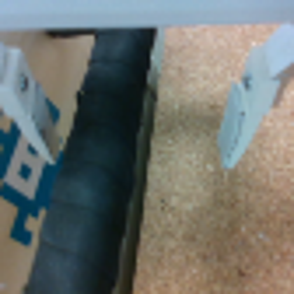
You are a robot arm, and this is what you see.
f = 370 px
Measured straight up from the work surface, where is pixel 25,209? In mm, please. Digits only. 108
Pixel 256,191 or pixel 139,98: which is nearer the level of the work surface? pixel 256,191
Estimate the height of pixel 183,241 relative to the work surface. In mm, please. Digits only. 0
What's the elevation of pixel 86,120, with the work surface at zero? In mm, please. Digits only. 156
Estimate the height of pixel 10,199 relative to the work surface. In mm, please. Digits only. 120
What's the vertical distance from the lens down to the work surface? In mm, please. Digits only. 258
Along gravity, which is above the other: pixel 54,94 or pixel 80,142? pixel 80,142
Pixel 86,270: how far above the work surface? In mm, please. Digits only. 152
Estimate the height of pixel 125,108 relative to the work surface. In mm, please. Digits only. 150
